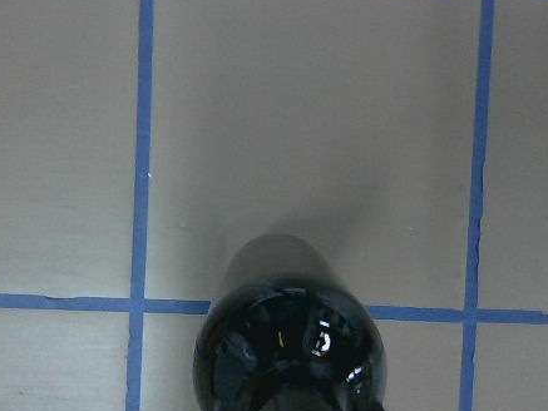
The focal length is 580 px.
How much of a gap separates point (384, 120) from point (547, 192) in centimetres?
13.1

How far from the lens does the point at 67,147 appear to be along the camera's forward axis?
40.5 cm

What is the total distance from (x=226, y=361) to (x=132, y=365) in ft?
0.803

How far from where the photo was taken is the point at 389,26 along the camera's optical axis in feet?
1.388

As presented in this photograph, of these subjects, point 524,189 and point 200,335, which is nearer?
point 200,335

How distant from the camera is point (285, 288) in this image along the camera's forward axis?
19.3 cm

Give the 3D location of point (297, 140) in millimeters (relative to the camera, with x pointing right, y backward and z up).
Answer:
(17, -417, 46)

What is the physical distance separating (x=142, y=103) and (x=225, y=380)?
0.885ft

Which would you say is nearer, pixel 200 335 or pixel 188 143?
pixel 200 335

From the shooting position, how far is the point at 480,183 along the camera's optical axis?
1.403 feet

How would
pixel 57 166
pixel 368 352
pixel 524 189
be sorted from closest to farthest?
pixel 368 352 → pixel 57 166 → pixel 524 189

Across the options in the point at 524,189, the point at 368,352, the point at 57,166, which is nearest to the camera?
the point at 368,352

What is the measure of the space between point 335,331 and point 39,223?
286mm

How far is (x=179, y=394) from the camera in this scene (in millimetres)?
409

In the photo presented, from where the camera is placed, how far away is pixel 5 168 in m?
0.401

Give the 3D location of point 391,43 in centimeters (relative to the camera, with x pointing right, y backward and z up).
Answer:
(8.4, -42.3, 11.6)

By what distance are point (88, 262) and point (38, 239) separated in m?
0.038

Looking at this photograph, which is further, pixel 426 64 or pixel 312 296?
pixel 426 64

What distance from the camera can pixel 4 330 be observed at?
0.400 meters

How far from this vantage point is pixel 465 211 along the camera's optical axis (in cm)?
42.6

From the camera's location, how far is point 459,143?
426mm

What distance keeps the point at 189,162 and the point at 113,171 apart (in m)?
0.054

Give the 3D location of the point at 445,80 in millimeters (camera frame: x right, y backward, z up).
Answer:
(124, -426, 90)
